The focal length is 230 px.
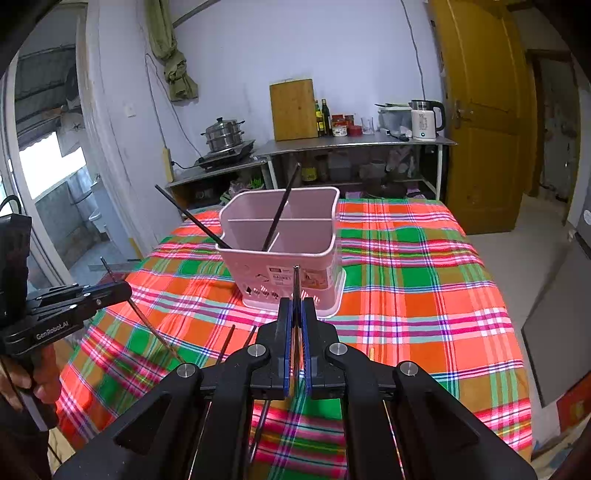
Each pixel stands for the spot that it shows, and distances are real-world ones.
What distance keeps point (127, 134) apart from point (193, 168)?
596 mm

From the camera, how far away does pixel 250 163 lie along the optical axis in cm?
121.1

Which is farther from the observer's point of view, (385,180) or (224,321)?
(385,180)

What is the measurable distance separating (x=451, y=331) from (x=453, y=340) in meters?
0.01

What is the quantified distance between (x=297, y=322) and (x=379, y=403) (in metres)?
0.06

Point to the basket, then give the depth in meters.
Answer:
[287,270], 0.256 meters

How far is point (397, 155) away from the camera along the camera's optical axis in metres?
1.35

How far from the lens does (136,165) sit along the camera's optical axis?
3.543 ft

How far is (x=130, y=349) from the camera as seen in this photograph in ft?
0.92

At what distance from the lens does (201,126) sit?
1548 mm

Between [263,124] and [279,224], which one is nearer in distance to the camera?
[279,224]

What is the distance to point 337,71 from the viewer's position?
1197 millimetres

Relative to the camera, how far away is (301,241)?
0.913 ft

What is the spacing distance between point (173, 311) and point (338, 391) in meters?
0.36

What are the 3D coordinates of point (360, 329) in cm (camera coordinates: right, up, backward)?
(8.3, -10.1, -26.2)

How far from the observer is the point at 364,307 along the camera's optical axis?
287 mm

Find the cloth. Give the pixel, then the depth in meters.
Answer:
[425,295], 0.275 meters

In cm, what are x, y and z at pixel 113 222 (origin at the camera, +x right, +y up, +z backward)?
(-156.8, 22.0, -151.0)

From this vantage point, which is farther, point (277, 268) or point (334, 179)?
point (334, 179)
